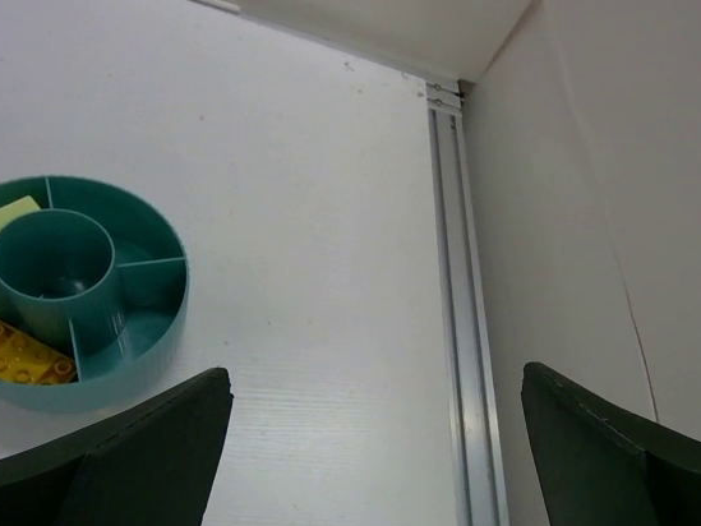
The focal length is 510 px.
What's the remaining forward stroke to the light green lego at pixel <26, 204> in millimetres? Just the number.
170

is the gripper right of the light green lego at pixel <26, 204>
yes

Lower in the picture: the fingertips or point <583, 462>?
point <583, 462>

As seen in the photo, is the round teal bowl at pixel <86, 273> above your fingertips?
yes

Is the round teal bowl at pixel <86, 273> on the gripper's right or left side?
left

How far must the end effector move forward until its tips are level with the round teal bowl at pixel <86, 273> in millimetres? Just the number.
173

